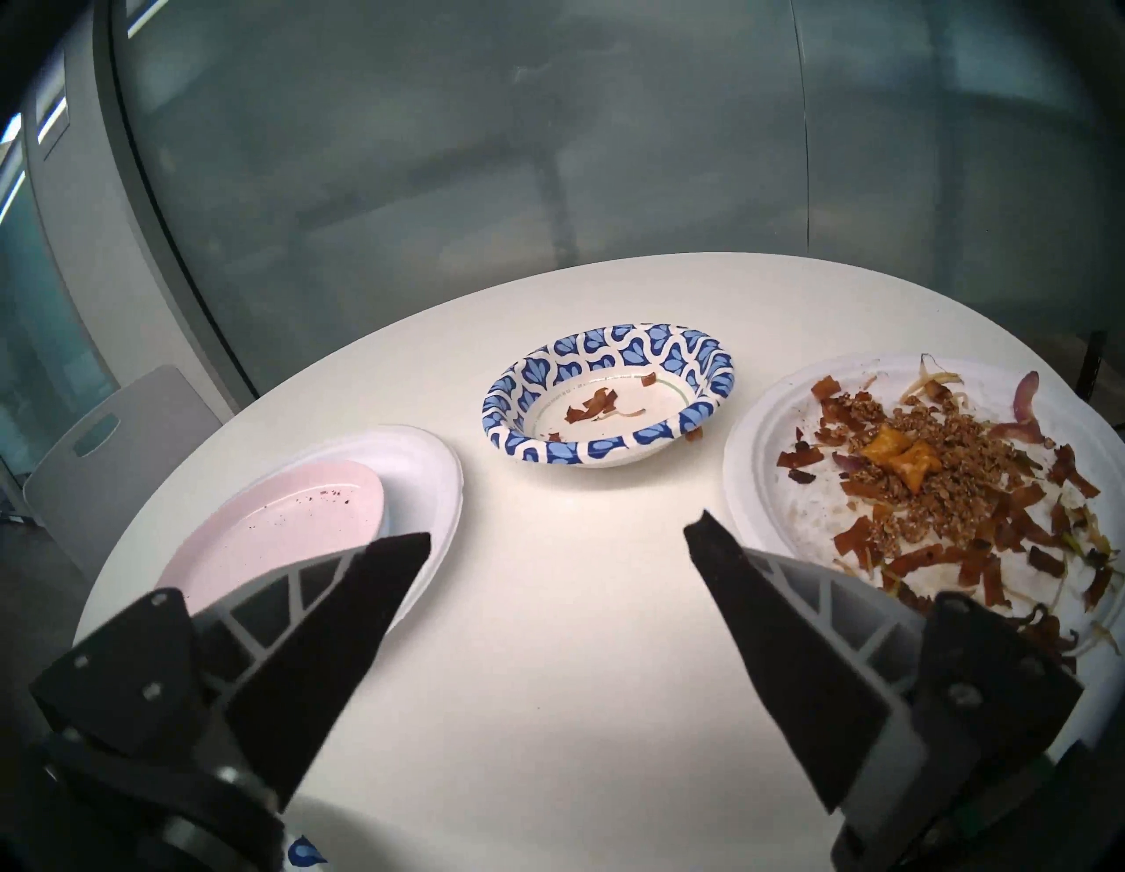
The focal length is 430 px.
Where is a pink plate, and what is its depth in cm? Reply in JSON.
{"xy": [322, 506], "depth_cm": 31.5}
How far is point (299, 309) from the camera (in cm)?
94.3
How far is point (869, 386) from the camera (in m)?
0.281
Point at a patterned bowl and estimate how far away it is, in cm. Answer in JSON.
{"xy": [669, 376], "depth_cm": 34.8}
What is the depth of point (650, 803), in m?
0.134
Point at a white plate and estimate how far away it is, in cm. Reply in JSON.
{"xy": [791, 519], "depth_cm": 21.8}
